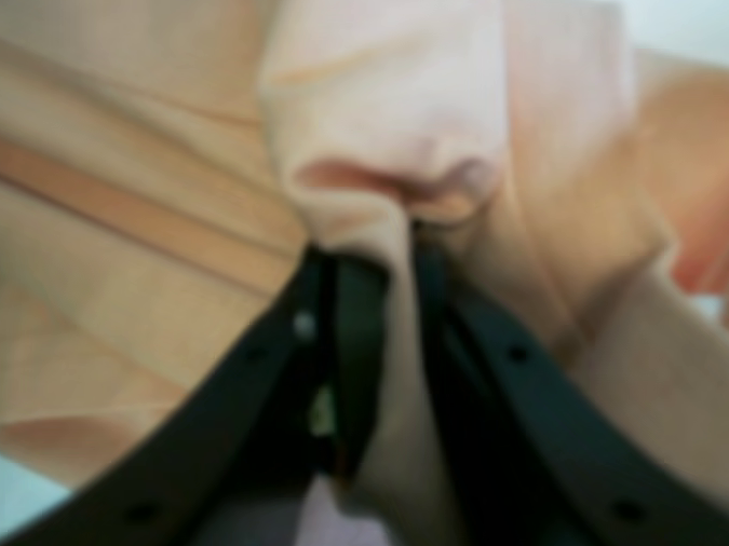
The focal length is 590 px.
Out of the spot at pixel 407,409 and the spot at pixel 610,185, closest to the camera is the spot at pixel 407,409.
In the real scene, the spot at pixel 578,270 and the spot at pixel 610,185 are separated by 1.9 cm, point to point.
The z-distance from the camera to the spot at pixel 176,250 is 15.3 cm.
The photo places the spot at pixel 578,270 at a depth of 12.0 cm.
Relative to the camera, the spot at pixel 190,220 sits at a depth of 15.0 cm.
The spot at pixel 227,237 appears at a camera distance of 14.8 cm.
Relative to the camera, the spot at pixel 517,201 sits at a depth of 12.4 cm.
